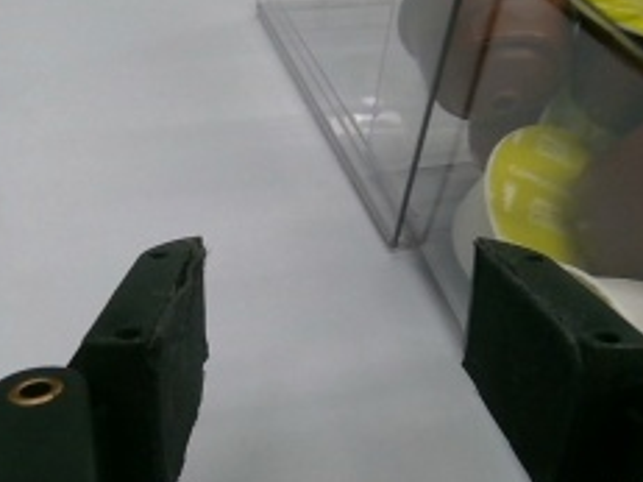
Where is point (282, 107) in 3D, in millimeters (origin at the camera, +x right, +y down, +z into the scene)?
(-23, -78, 353)

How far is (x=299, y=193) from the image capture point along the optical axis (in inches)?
11.91

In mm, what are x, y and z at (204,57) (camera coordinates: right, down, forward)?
(-74, -115, 377)

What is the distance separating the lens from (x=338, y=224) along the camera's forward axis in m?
0.293

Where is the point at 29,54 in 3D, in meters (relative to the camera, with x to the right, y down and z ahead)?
(-0.169, -0.108, 0.339)

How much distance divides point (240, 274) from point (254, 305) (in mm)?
17

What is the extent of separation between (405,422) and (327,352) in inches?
1.56

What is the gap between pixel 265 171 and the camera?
31.0 cm

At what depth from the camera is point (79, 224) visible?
0.852 ft

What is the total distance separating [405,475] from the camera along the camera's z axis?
21.3 centimetres

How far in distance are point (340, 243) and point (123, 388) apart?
0.218 meters

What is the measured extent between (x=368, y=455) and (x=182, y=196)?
0.478 feet

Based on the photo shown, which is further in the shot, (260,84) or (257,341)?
(260,84)

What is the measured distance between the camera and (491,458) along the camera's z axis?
0.735 feet

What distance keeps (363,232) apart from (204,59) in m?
0.165

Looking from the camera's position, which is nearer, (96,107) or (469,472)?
(469,472)

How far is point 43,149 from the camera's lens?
0.940 feet

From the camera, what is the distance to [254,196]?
29.5cm

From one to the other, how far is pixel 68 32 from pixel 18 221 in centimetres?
16.5

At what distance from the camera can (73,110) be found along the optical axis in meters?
0.311

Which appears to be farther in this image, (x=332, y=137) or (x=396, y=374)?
(x=332, y=137)
